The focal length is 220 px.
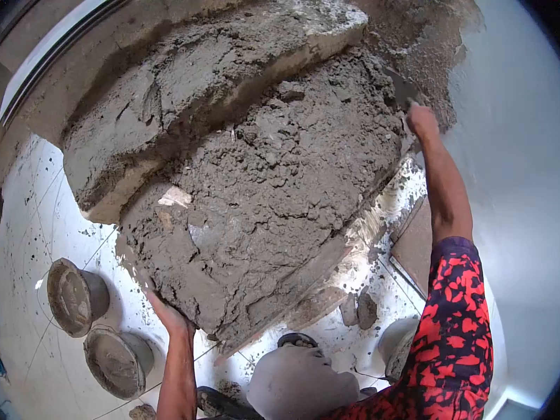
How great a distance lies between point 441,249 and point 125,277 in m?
0.793

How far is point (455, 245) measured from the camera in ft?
0.680

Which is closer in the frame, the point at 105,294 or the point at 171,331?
the point at 171,331

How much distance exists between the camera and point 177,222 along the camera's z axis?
0.404 m

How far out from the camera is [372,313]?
555 millimetres

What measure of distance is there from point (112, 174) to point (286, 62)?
452 mm

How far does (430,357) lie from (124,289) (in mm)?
772

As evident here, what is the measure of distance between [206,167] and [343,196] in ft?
0.980

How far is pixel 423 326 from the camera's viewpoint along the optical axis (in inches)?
6.99

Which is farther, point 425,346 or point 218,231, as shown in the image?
point 218,231

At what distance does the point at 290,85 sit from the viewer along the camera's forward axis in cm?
44.3

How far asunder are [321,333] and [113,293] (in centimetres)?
69.1

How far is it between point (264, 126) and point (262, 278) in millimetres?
319

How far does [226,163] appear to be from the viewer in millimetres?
436

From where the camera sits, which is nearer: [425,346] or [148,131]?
[425,346]

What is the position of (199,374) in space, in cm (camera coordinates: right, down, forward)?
(-24.9, 52.1, 50.3)

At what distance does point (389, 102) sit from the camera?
54.1 cm

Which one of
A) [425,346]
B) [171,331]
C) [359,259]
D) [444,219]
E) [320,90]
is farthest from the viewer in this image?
[359,259]

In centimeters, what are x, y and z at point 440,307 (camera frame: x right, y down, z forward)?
(18.5, 10.7, 17.5)

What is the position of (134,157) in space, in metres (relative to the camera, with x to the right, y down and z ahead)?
(-0.271, -0.102, 0.329)

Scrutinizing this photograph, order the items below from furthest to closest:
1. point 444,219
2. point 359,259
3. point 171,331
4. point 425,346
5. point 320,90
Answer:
point 359,259 > point 320,90 > point 171,331 > point 444,219 > point 425,346

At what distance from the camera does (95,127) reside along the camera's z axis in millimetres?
304

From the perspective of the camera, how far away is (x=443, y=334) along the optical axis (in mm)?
142
